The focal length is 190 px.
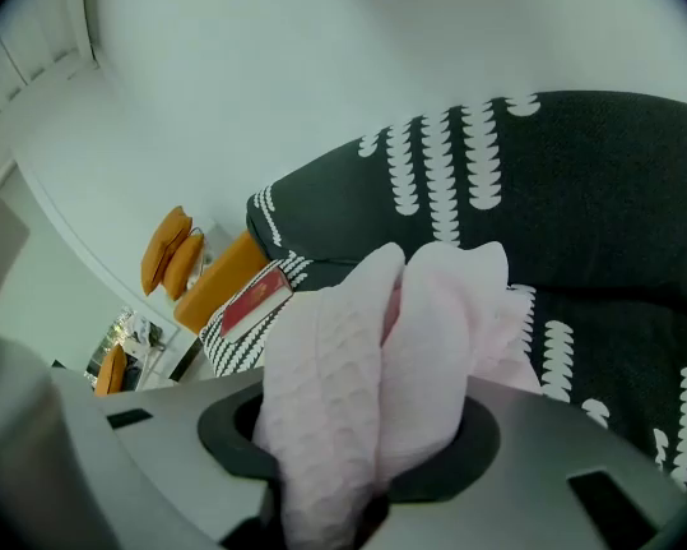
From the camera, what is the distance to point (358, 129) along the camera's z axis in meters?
0.343

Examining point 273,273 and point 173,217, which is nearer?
point 273,273

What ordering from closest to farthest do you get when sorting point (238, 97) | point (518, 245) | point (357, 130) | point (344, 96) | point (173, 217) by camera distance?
point (518, 245) < point (344, 96) < point (357, 130) < point (238, 97) < point (173, 217)

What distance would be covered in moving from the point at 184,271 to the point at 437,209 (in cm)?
121.7

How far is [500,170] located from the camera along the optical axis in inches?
7.92

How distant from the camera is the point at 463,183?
0.247 m

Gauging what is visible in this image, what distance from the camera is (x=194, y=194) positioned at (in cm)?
121.2

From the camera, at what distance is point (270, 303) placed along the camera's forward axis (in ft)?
1.859

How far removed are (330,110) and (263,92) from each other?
0.733 ft

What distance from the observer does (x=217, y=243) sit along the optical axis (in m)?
1.443

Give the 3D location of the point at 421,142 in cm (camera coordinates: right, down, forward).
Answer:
(12.5, -21.1, 25.5)

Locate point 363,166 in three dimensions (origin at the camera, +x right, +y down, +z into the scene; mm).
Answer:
(41, -216, 348)

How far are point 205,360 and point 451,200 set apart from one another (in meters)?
1.933

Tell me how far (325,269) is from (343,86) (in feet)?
1.661

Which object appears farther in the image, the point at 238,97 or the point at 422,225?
the point at 238,97

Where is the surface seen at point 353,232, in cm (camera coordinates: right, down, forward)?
(2.6, -10.7, 47.8)

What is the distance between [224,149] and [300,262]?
0.586m

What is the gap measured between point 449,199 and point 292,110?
426 millimetres

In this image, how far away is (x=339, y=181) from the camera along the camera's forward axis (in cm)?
41.3

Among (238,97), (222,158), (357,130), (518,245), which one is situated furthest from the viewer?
(222,158)

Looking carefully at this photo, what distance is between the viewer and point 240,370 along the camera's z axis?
476 mm

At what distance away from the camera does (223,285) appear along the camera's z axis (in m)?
0.839
